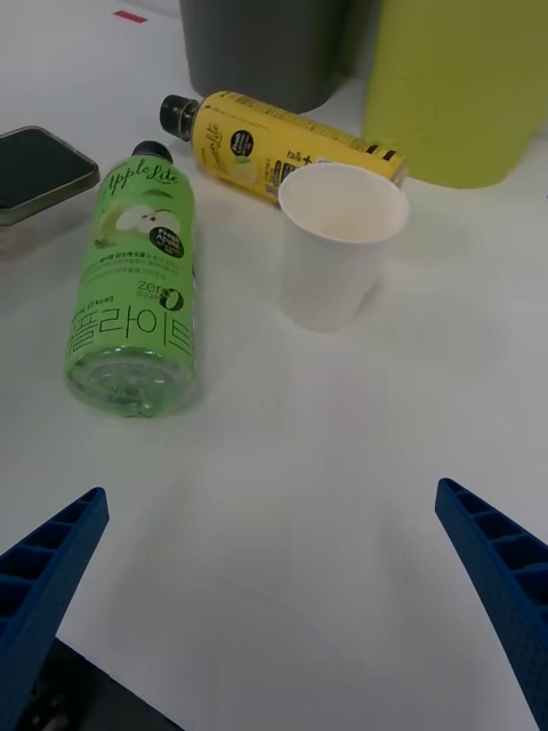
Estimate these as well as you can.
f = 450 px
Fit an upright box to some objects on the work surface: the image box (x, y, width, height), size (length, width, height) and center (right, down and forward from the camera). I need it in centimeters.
1. green plastic bottle: [65, 142, 130, 275], [19.3, 5.7, 6.5], [-7.7, -6.6, 27.4] cm

